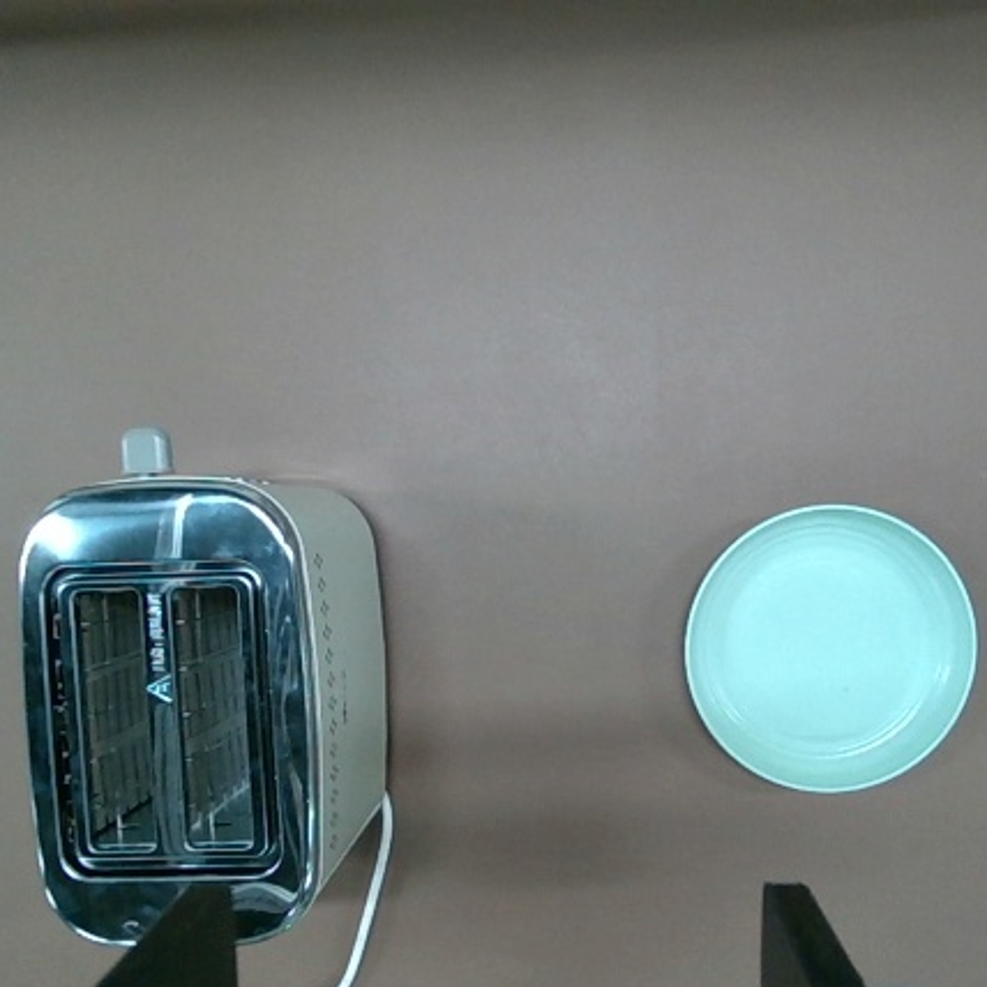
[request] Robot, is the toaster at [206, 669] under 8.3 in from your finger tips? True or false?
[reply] False.
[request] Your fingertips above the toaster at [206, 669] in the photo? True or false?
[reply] False.
